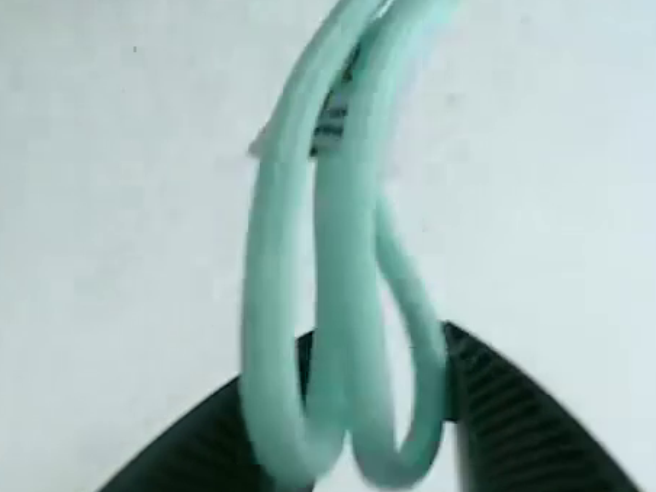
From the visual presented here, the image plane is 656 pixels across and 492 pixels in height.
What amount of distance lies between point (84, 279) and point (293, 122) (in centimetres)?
17.7

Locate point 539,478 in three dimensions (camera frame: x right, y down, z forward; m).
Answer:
(0.028, 0.031, 0.088)

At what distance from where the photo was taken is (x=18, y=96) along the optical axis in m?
0.234

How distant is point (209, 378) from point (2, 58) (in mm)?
150

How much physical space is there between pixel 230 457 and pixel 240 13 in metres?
0.216

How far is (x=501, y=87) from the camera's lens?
0.364 metres

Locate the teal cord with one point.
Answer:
(325, 261)

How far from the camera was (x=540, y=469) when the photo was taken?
9.0 cm

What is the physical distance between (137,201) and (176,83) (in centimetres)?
4.9

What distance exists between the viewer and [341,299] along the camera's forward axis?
0.111m

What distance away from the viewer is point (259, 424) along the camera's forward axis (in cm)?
10.2

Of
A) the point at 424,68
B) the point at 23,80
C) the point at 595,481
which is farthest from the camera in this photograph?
the point at 424,68

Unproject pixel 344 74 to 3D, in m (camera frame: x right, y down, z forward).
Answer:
(0.003, -0.028, 0.108)

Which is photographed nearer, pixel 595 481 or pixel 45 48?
pixel 595 481

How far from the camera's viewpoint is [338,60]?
10.8 cm

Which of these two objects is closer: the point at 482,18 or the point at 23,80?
the point at 23,80

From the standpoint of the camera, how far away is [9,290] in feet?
0.800

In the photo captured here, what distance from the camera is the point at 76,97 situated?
9.62 inches
